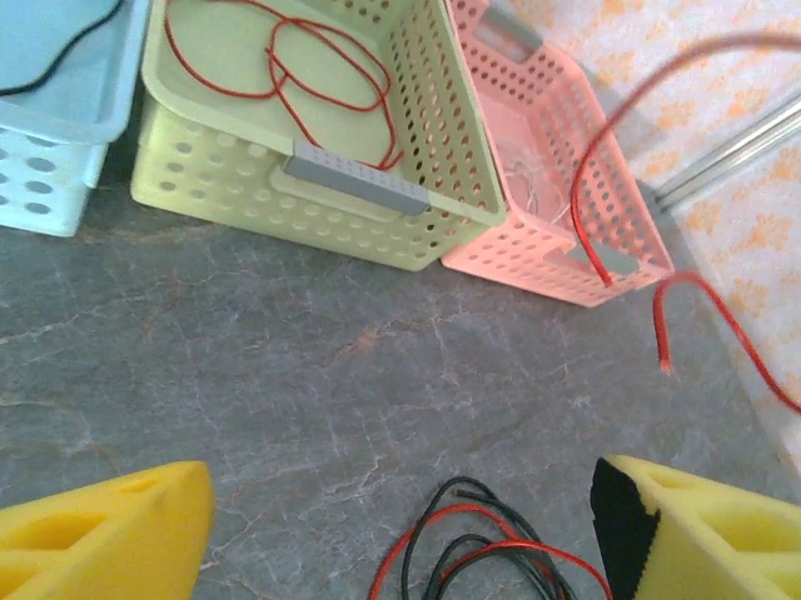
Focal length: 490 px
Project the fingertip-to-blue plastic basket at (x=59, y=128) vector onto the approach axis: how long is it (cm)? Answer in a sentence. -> Along the tool axis, the blue plastic basket at (x=59, y=128) sits beyond the tool tip by 10.4cm.
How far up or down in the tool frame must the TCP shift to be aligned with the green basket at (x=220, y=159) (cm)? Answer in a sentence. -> The TCP, moving up or down in the gripper frame to center on the green basket at (x=220, y=159), needs to go 3.2cm up.
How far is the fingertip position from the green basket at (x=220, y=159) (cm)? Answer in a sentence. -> The Euclidean distance from the gripper fingertips to the green basket at (x=220, y=159) is 18.8cm.
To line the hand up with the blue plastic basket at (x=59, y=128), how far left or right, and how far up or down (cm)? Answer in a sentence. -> The alignment correction needed for the blue plastic basket at (x=59, y=128) in the gripper frame is 11.6cm to the left and 5.3cm up.
